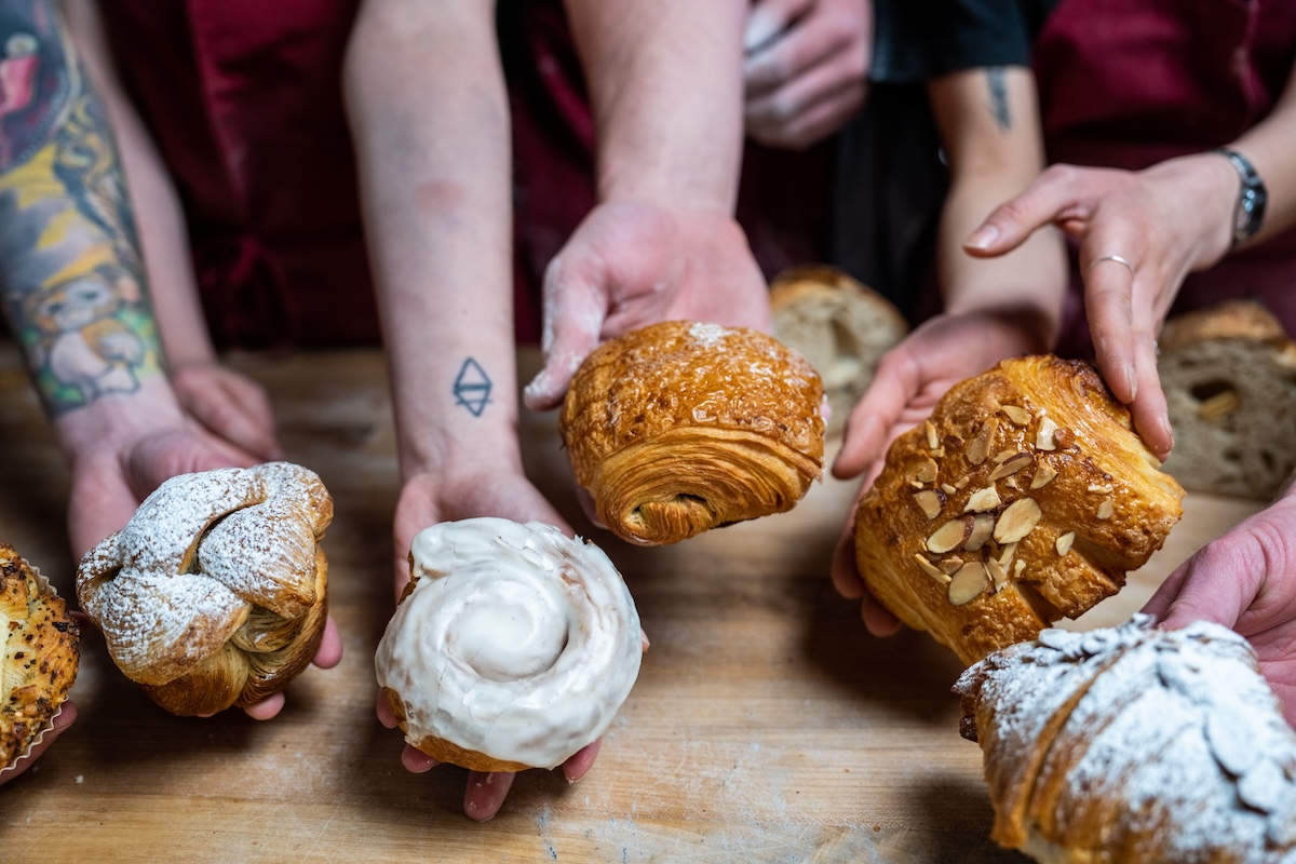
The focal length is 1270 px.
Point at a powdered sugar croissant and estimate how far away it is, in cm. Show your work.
Pixel: (691, 430)
Edges: (564, 441), (821, 415)
Apparent size = √((821 − 564)² + (441 − 415)²) = 258 px
Actual size ≈ 11.1 cm
Distance = focal length × actual size ÷ apparent size = 1270 × 11.1 ÷ 258 = 54.6 cm
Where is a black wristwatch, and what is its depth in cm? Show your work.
Pixel: (1245, 197)
Edges: (1239, 153), (1250, 239)
Apparent size = √((1250 − 1239)² + (239 − 153)²) = 87 px
Actual size ≈ 4.6 cm
Distance = focal length × actual size ÷ apparent size = 1270 × 4.6 ÷ 87 = 67.1 cm
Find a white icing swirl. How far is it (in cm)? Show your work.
Pixel: (510, 640)
Edges: (393, 617), (636, 671)
Apparent size = √((636 − 393)² + (671 − 617)²) = 249 px
Actual size ≈ 9.6 cm
Distance = focal length × actual size ÷ apparent size = 1270 × 9.6 ÷ 249 = 49.0 cm
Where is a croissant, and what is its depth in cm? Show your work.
Pixel: (1011, 507)
Edges: (874, 595), (1130, 429)
Apparent size = √((1130 − 874)² + (595 − 429)²) = 305 px
Actual size ≈ 12.8 cm
Distance = focal length × actual size ÷ apparent size = 1270 × 12.8 ÷ 305 = 53.3 cm
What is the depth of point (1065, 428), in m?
0.528
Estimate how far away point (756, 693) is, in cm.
59.8
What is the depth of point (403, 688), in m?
0.484
